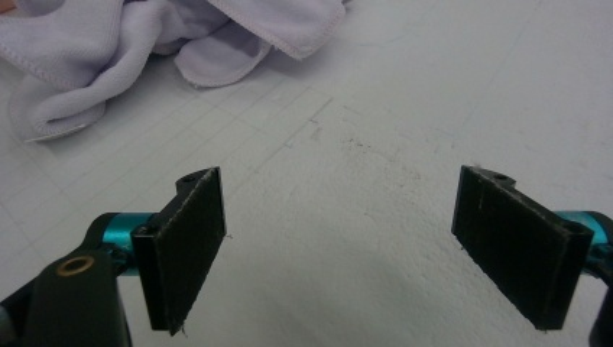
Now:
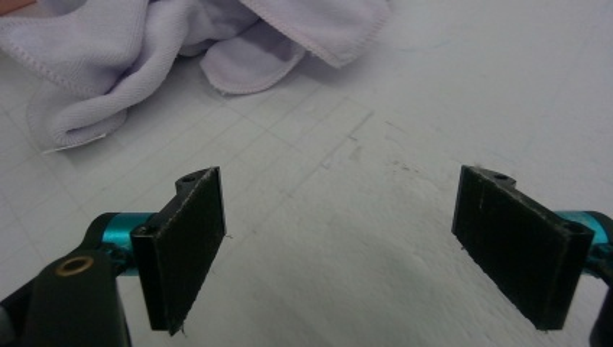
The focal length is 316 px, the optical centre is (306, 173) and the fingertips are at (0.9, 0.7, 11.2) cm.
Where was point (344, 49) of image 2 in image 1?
[304, 43]
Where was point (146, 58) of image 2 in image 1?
[122, 54]
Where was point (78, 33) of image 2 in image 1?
[57, 31]
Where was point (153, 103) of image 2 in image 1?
[130, 97]
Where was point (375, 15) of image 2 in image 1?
[331, 12]
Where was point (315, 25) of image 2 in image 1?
[277, 21]
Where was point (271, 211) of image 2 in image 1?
[239, 185]
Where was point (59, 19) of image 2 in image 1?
[39, 19]
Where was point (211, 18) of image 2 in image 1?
[183, 18]
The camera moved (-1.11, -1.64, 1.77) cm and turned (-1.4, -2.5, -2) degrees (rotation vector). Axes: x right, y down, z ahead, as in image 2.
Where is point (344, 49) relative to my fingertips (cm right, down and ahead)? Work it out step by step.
Match in image 1: (304, 43)
Lens distortion: small
Corrected for the turn = (304, 43) rotated by (1.4, 2.5, 2) degrees = (323, 34)
Shift in x = 323 − 344 = -21 px
Pixels from centre = 323 − 306 = 17 px
Depth = (focal length × move right − pixels from centre × move ahead) / shift = (316 × (-1.11) − 17 × 1.77) / (-21) = (-350.76 − 30.09) / (-21) = -380.85 / (-21) = 18.1 cm
Right of the camera = (x − centre x) × depth / focal length = (344 − 306) × 18.1 / 316 = 2.2 cm
Down from the camera = (y − centre y) × depth / focal length = (49 − 173) × 18.1 / 316 = -7.1 cm
From the fingertips = (right, down, depth) − fingertips = (2.2, -7.1, 18.1) − (0.9, 0.7, 11.2) = (1.3, -7.8, 6.9) cm
Between the fingers? no
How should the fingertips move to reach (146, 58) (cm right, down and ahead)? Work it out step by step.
Match in image 1: (122, 54)
Lens distortion: small
Corrected for the turn = (122, 54) rotated by (1.4, 2.5, 2) degrees = (143, 42)
Shift in y = 42 − 58 = -16 px
Pixels from centre = 42 − 173 = -131 px
Depth = (focal length × move down − pixels from centre × move ahead) / shift = (316 × (-1.64) − (-131) × 1.77) / (-16) = (-518.24 − (-231.87)) / (-16) = -286.37 / (-16) = 17.9 cm
Right of the camera = (x − centre x) × depth / focal length = (146 − 306) × 17.9 / 316 = -9.1 cm
Down from the camera = (y − centre y) × depth / focal length = (58 − 173) × 17.9 / 316 = -6.5 cm
From the fingertips = (right, down, depth) − fingertips = (-9.1, -6.5, 17.9) − (0.9, 0.7, 11.2) = (-10.0, -7.2, 6.7) cm
Between the fingers? no
